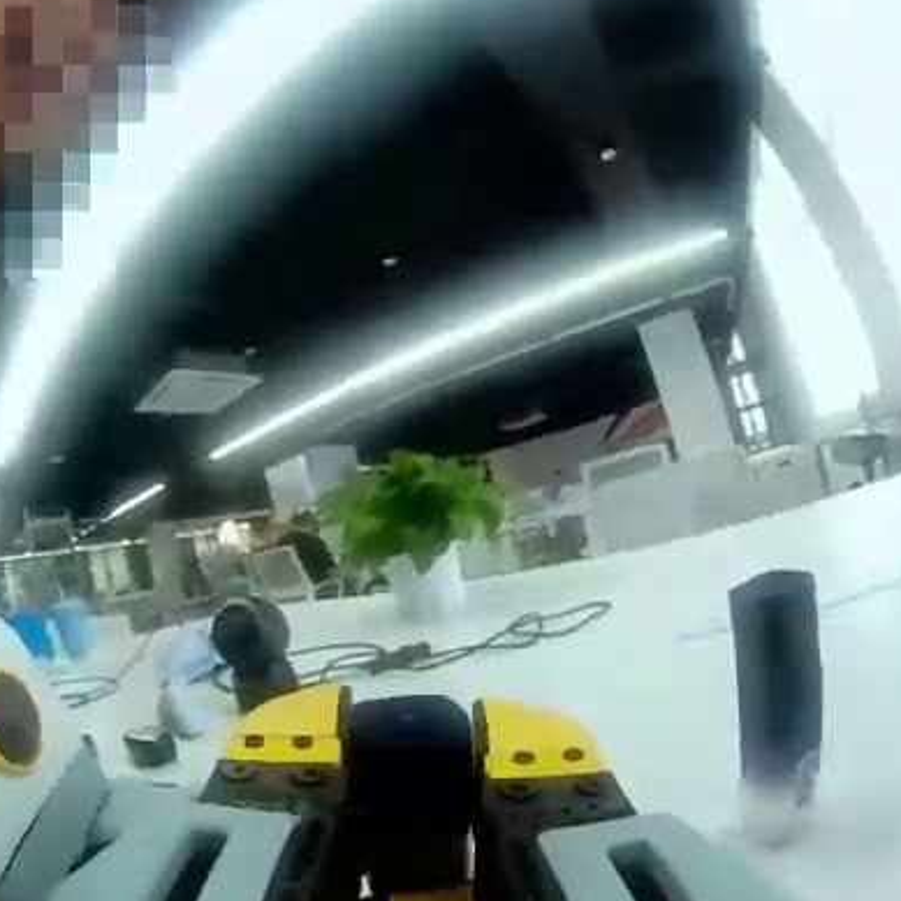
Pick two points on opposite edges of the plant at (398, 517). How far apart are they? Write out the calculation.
Real size ≈ 30.3 cm
Edges: (344, 545), (488, 471)
Size in pixels = sqrt((488 - 344)^2 + (545 - 471)^2) = 162 px
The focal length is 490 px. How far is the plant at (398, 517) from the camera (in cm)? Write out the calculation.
Distance = focal length * real size / size in pixels = 490 * 30.3 / 162 = 91.6 cm
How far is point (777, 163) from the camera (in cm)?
205.2
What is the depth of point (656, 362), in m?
4.901
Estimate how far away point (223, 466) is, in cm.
496.8
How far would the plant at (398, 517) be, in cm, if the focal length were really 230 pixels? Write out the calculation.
Distance = focal length * real size / size in pixels = 230 * 30.3 / 162 = 43.0 cm
